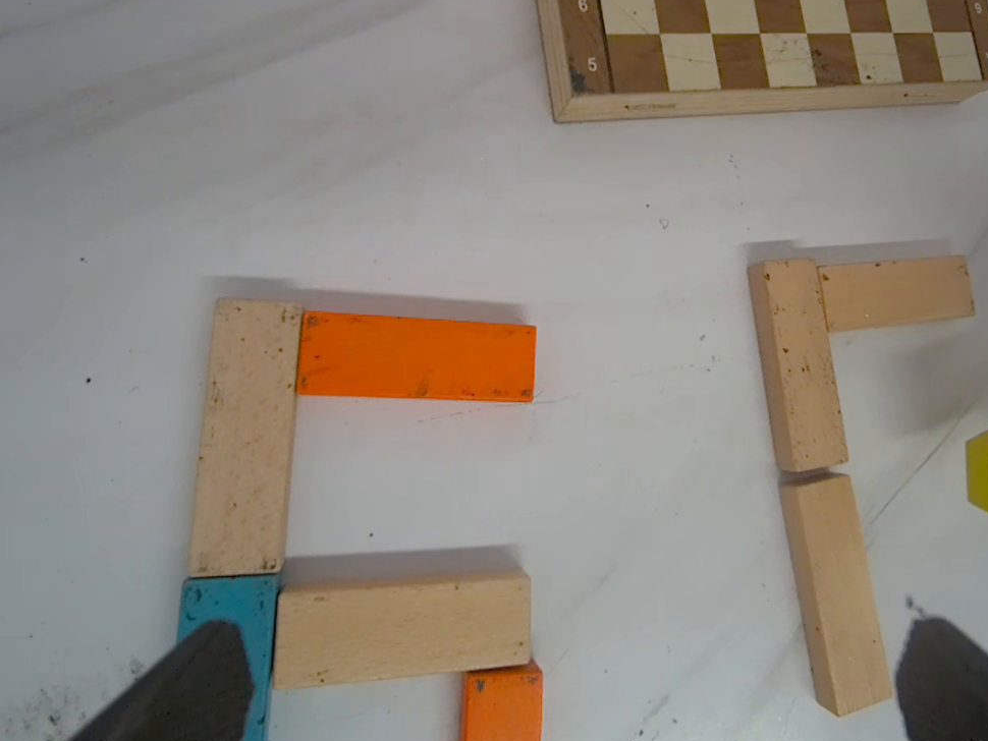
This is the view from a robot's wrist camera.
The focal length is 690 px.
**How far is the orange block located at 366,355 from where the fingertips are? (Unit: m) A rough figure will do. Digits only.**
0.18

